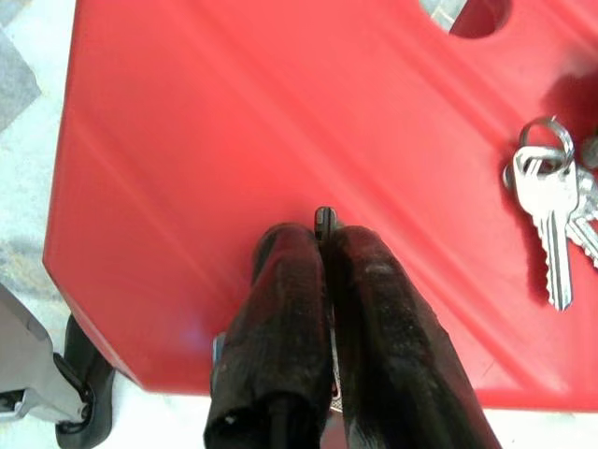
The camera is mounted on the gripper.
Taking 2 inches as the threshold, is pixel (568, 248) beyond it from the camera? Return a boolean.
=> True
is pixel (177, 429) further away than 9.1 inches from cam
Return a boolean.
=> True
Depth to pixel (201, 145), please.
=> 4.6 inches
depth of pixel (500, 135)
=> 4.6 inches
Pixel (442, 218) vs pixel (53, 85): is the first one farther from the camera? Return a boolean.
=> False
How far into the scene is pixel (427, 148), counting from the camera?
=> 4.5 inches
